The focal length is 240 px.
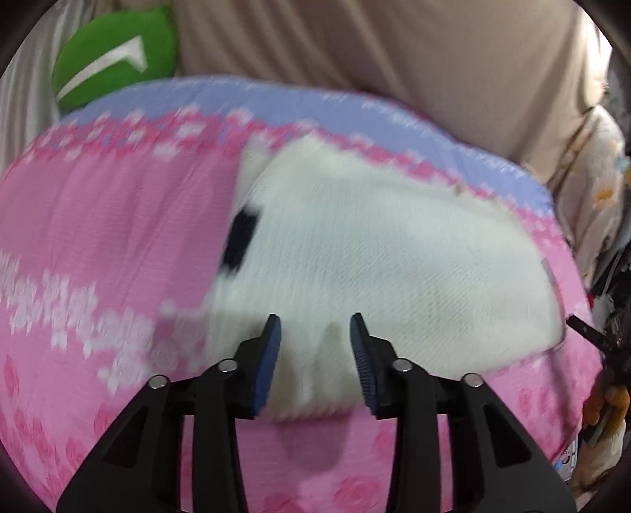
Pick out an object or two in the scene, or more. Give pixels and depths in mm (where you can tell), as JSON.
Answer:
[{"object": "green cushion", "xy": [114, 55]}, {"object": "beige curtain", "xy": [394, 51]}, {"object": "cream knit sweater", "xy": [379, 253], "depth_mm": 171}]

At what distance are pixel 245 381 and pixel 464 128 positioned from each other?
71.2 centimetres

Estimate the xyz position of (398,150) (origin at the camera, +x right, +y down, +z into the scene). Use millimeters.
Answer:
(136, -180, 354)

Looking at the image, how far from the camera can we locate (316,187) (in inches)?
7.79

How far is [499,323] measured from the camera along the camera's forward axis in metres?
0.161

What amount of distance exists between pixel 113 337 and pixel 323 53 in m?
0.611

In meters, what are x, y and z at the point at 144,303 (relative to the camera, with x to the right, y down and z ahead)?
(-0.101, 0.025, 0.118)

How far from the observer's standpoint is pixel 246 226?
0.157 meters

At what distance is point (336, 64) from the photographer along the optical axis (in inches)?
16.97

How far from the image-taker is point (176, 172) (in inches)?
8.18

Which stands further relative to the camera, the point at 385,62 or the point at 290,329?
the point at 385,62

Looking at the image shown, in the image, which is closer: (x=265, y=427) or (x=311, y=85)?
(x=265, y=427)

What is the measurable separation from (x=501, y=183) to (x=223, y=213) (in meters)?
0.563

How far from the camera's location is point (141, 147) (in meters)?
0.214

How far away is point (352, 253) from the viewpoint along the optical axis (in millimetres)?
166

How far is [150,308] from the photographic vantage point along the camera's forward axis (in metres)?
0.118

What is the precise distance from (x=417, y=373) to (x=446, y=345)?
9.1 centimetres
